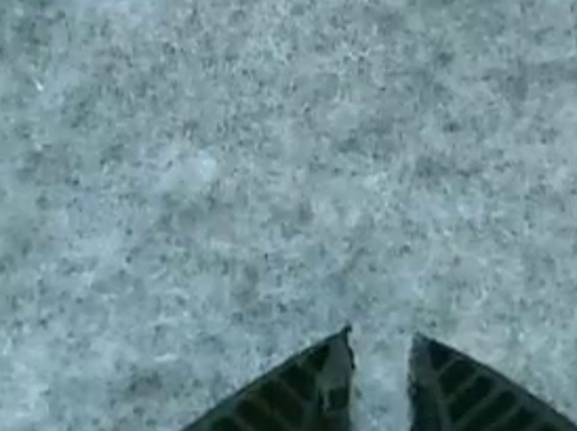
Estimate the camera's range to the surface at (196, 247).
Approximately 14.8 centimeters.
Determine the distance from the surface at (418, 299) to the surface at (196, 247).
Best guess: 3.6 centimeters.
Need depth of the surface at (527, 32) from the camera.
13.1 centimeters from the camera.
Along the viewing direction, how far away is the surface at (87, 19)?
Its depth is about 15.8 centimeters.
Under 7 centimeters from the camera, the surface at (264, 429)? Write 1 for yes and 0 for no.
0
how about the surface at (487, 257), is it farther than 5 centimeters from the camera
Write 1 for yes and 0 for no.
1
